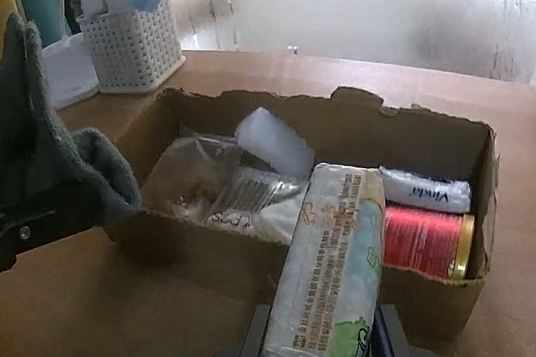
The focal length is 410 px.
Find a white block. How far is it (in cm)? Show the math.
Pixel: (274, 142)
Edges: (265, 162), (290, 126)
Size in the image = √((290 − 265)² + (162 − 126)²) = 44 px
True size ≈ 3.1 cm
Distance from the camera = focal length × true size / size in the image = 410 × 3.1 / 44 = 28.9 cm
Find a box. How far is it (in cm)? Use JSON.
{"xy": [435, 299], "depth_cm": 17.9}
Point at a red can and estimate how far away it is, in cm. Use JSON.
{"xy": [422, 240], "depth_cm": 19.4}
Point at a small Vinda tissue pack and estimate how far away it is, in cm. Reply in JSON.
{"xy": [425, 188], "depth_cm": 21.2}
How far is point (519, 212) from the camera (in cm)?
27.6
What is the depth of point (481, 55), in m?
0.472
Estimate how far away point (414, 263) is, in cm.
19.1
